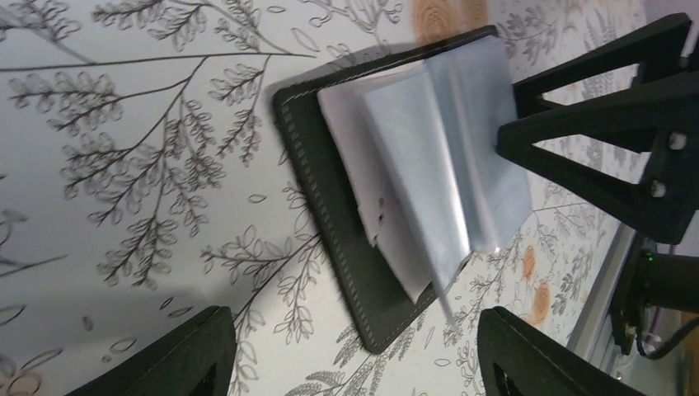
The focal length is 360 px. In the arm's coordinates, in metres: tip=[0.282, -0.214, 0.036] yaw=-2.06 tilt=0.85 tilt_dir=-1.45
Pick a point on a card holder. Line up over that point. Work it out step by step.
Card holder: at (384, 311)
Going straight down, the gripper lands at: (295, 302)
Gap right in the picture ≈ 0.041 m
Gap up in the picture ≈ -0.011 m
Picture right, in the arm's axes = (cos(yaw), sin(yaw)) = (cos(-2.06), sin(-2.06)) = (-0.470, -0.883)
Picture up, in the arm's axes = (-sin(yaw), cos(yaw)) = (0.883, -0.470)
Move = gap right × picture right + gap up × picture up = 0.041 × (-0.470, -0.883) + (-0.011) × (0.883, -0.470) = (-0.029, -0.031) m
Target = tip + move = (0.282, -0.214) + (-0.029, -0.031) = (0.253, -0.245) m
Length of the move = √((-0.029)² + (-0.031)²) = 0.042 m
Lined up before the move (within 0.02 m)? 0.042 ≥ 0.02, so no
